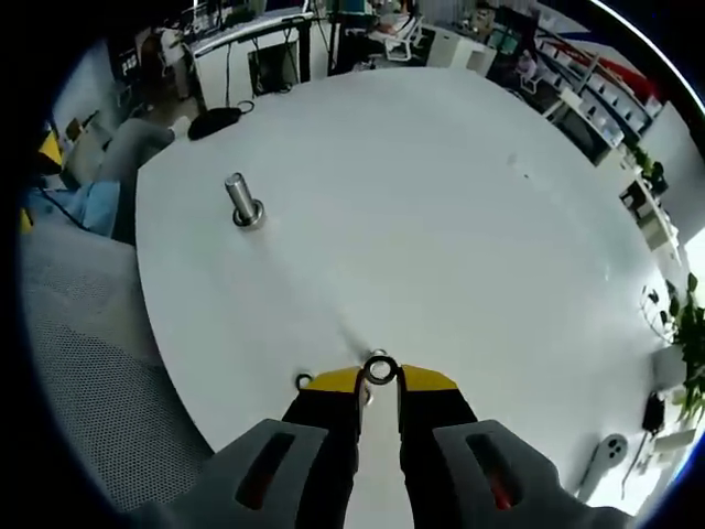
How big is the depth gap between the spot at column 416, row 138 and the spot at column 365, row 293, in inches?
4.6in
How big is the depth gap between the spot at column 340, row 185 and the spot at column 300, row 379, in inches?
3.6in
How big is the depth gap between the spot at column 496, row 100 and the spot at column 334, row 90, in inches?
4.9in
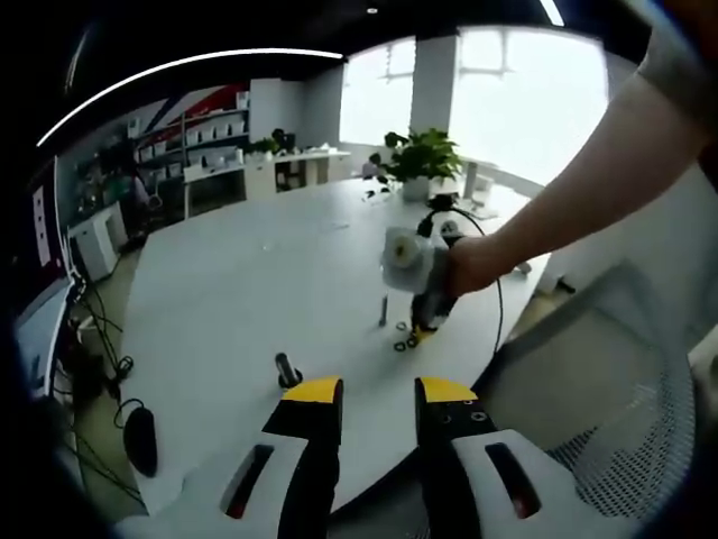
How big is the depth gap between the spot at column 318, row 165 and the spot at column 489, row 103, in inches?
58.9in
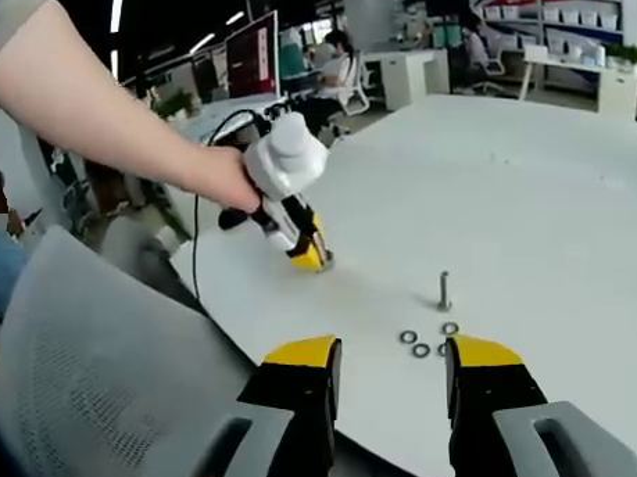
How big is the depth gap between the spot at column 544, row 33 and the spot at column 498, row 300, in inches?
103.0in
